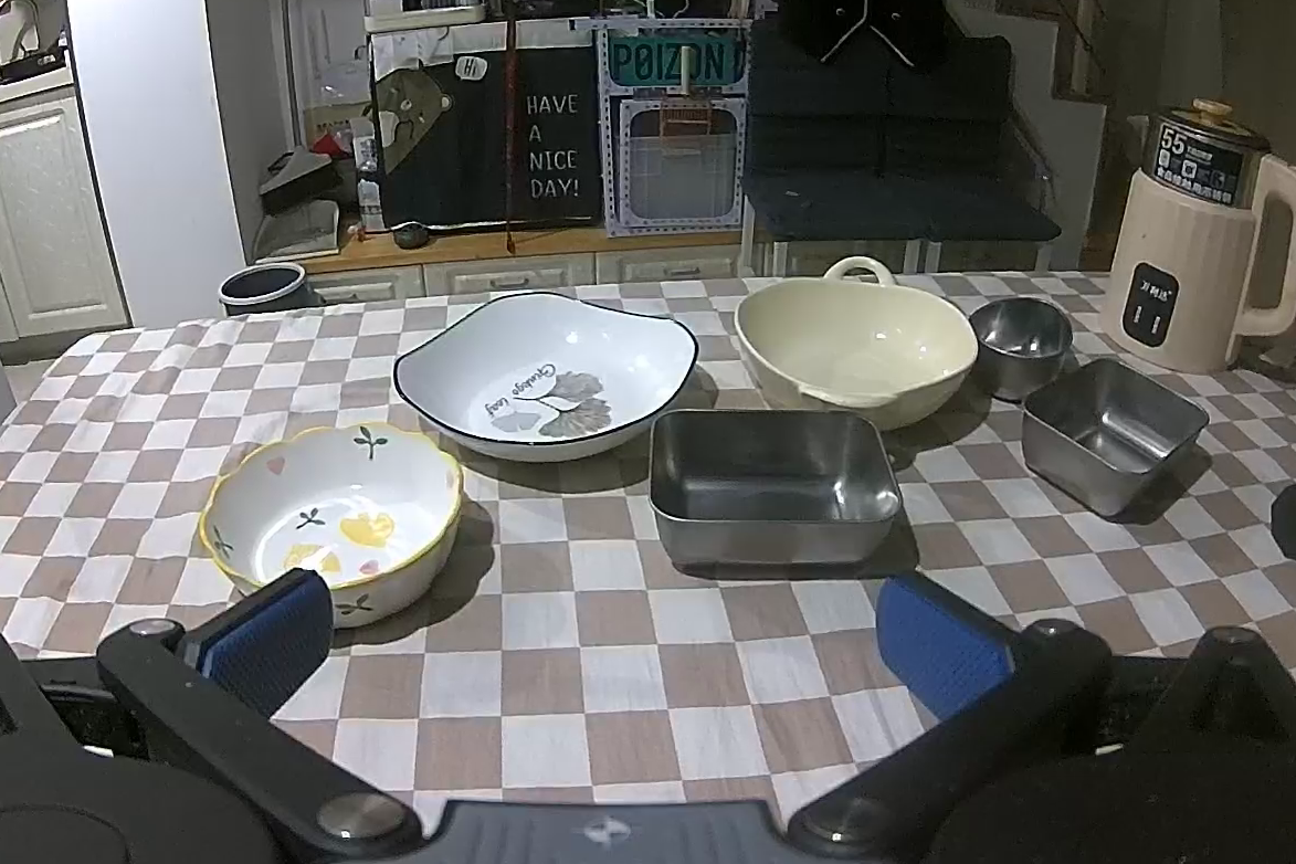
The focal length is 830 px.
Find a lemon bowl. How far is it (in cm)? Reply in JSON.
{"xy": [358, 507], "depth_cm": 48.2}
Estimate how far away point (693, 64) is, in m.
2.06
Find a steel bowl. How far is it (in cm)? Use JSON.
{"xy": [1014, 362], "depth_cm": 55.2}
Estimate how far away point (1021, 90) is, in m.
2.10
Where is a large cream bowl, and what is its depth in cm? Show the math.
Position in the image: (885, 353)
Opposite edges: (735, 313), (972, 364)
Size in the image = √((972 − 735)² + (364 − 313)²) = 242 px
Real size ≈ 17.8 cm
Depth = focal length × real size ÷ size in the image = 830 × 17.8 ÷ 242 = 61.0 cm
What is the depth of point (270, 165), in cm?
234.4
